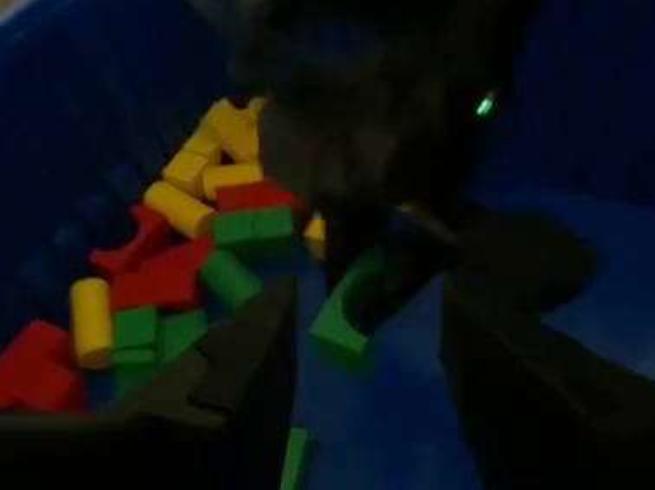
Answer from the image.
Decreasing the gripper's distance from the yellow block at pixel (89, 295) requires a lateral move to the left.
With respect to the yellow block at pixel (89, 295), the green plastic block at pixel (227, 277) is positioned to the right in the frame.
